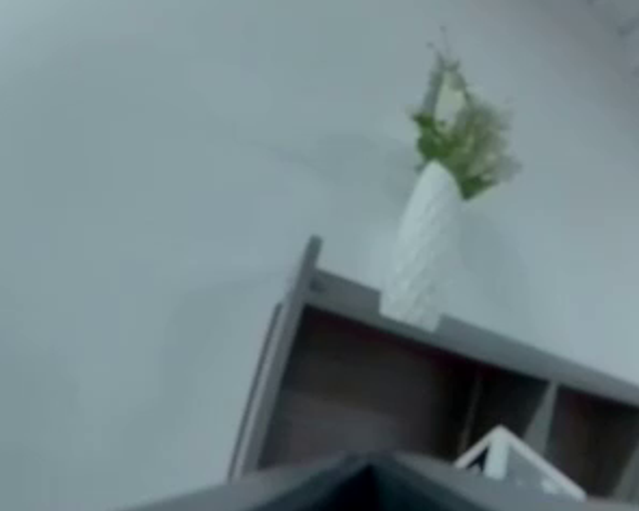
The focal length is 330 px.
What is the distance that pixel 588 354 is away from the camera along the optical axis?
0.488 meters

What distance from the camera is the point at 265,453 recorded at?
34.1cm

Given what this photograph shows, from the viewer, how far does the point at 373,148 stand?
1.556 feet

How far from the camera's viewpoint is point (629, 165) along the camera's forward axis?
70.0 cm

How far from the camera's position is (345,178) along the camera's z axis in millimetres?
450

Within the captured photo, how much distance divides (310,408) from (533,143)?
65.1 cm

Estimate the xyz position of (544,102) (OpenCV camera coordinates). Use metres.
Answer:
(0.510, -0.375, 0.629)

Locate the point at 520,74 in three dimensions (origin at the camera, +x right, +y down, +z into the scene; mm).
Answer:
(448, -435, 629)

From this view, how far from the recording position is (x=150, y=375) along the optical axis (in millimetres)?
338

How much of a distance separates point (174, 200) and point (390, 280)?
0.905ft

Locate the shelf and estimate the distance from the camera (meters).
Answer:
(384, 392), 0.391 meters

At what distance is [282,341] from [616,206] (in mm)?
874

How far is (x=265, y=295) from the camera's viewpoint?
388 millimetres

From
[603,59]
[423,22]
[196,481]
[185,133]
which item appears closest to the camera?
[196,481]

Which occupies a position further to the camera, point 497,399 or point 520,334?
point 520,334

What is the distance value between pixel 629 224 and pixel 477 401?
68.7cm

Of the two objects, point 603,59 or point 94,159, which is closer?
point 94,159

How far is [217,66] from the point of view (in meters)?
0.451
